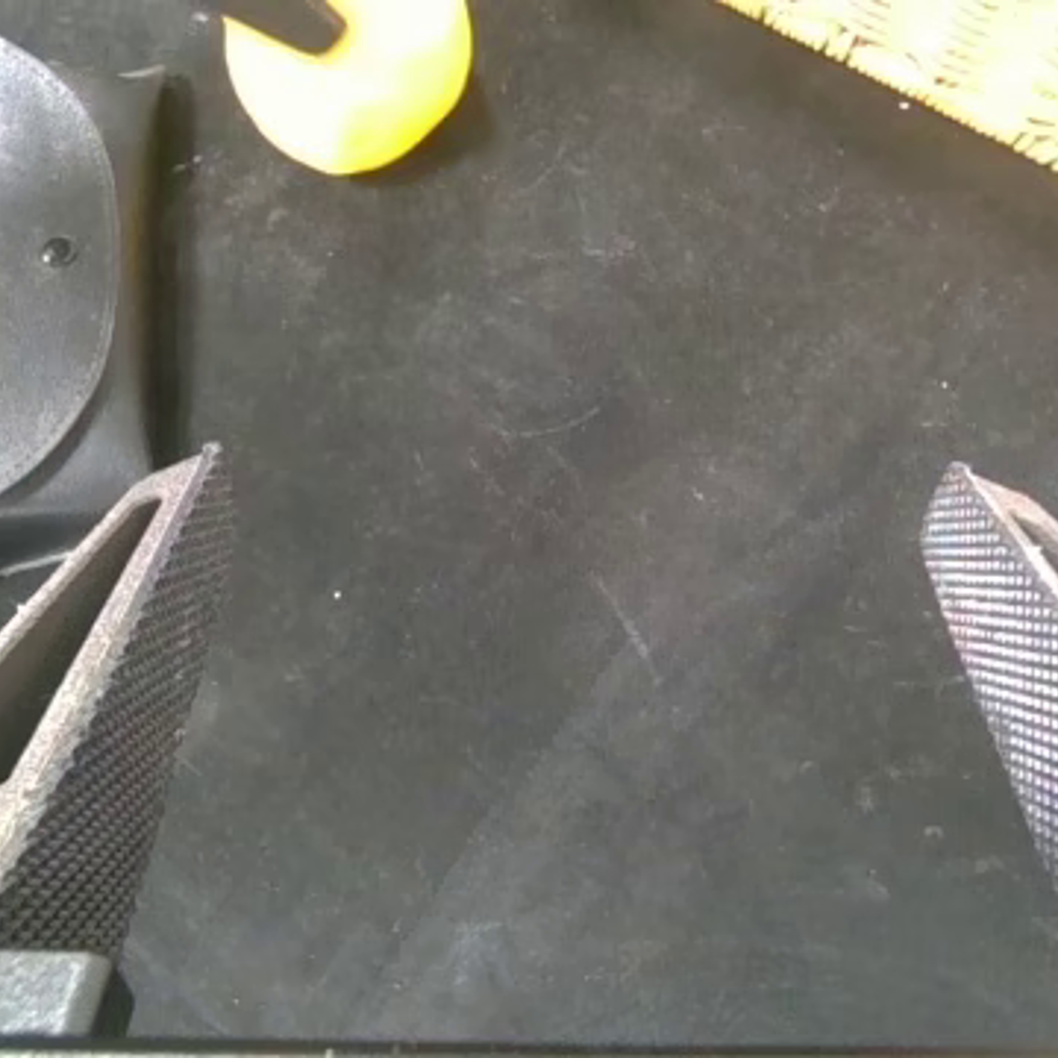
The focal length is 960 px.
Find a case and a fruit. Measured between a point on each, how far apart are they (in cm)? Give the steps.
Case: pixel (16, 295), depth ≈ 27.5 cm
Fruit: pixel (345, 60), depth ≈ 26.8 cm
Gap across the image ≈ 11.6 cm
Depth gap = 27.5 - 26.8 = 0.7 cm
Distance = sqrt(gap across the image^2 + depth gap^2) = sqrt(11.6^2 + 0.7^2) = 11.6 cm
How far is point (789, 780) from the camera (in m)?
0.250
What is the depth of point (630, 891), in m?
0.249
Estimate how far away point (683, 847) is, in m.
0.250
